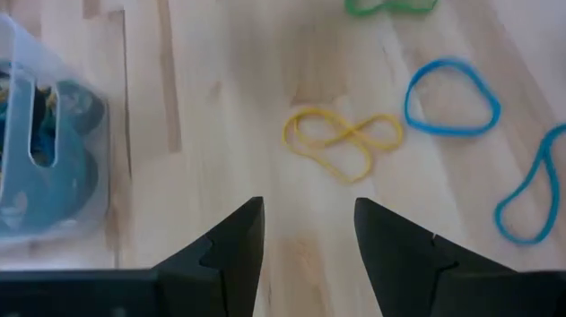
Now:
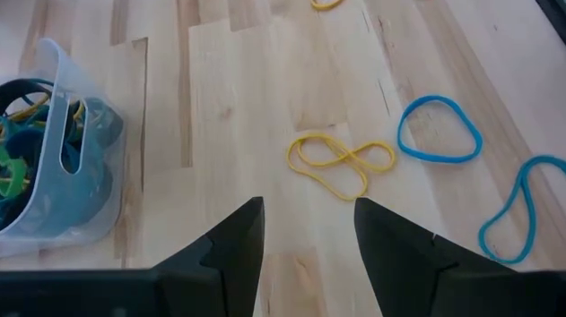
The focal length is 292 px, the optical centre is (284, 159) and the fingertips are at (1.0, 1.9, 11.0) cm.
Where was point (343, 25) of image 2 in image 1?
out of view
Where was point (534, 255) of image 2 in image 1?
[556, 234]
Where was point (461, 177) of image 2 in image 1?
[476, 150]
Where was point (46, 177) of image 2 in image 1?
[14, 173]
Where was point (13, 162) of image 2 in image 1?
out of view
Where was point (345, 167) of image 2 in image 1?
[347, 145]
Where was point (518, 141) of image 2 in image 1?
[541, 107]
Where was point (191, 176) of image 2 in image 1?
[181, 162]
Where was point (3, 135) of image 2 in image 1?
out of view
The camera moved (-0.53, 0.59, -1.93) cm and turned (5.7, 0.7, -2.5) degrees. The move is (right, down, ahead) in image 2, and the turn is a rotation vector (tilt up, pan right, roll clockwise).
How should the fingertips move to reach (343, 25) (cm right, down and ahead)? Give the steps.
Same point in image 1: out of view, so can't triangulate
Depth ≈ 27.2 cm
Right of the camera ≈ 5.6 cm
Down from the camera ≈ -12.6 cm
Offset = (right, down, depth) - fingertips = (5.6, -12.6, 27.2) - (1.0, 1.9, 11.0) = (4.6, -14.5, 16.2) cm
If I closed now, would that point be between the fingertips? no
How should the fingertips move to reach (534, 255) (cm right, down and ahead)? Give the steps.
Same point in image 1: (556, 234)
Lens distortion: small
Corrected for the turn = (556, 234) rotated by (-5.7, -0.7, 2.5) degrees = (554, 277)
Shift in y = 277 - 255 = 22 px
Pixels from centre = 277 - 159 = 118 px
Depth = (focal length × move down - pixels from centre × move ahead) / shift = (292 × 0.59 - 118 × (-1.93)) / 22 = (172.28 - (-227.74)) / 22 = 400.02 / 22 = 18.2 cm
Right of the camera ≈ 15.8 cm
Down from the camera ≈ 6.1 cm
Offset = (right, down, depth) - fingertips = (15.8, 6.1, 18.2) - (1.0, 1.9, 11.0) = (14.8, 4.2, 7.2) cm
If I closed now, would that point be between the fingertips? no
